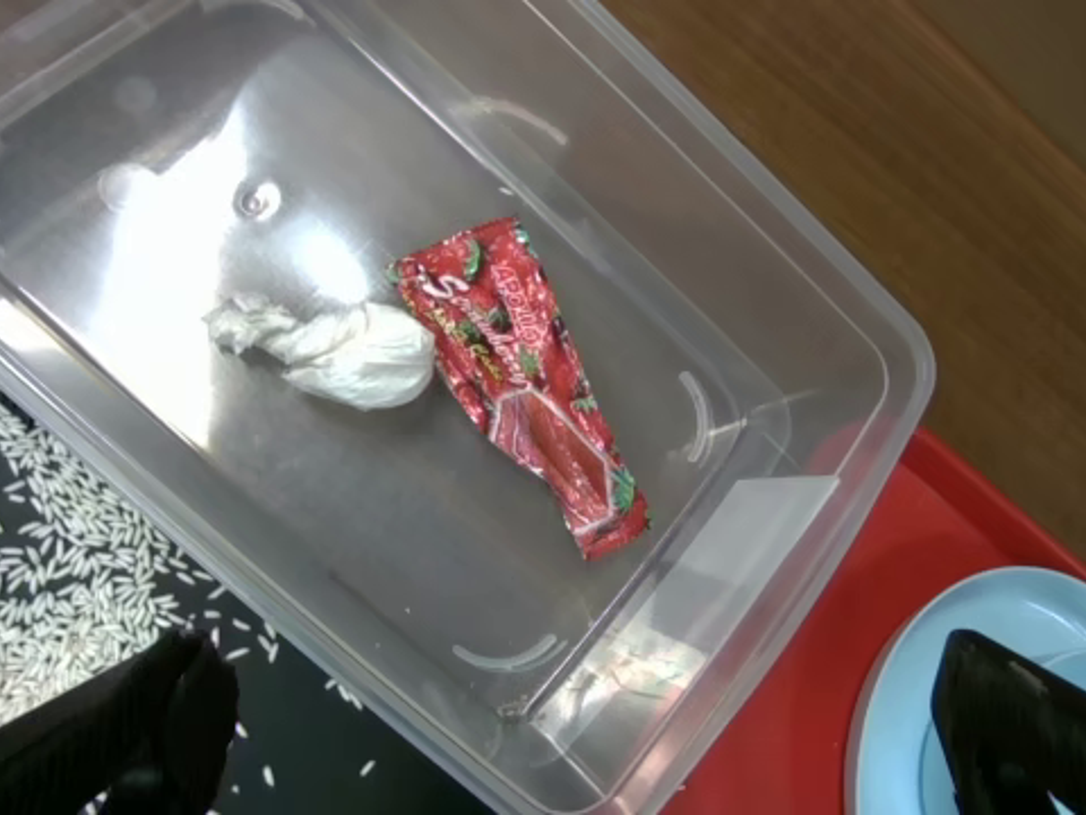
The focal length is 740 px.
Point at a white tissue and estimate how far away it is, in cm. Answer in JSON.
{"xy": [354, 354], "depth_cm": 24.5}
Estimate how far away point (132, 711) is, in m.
0.076
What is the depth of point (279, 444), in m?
0.267
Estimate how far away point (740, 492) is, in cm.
28.9
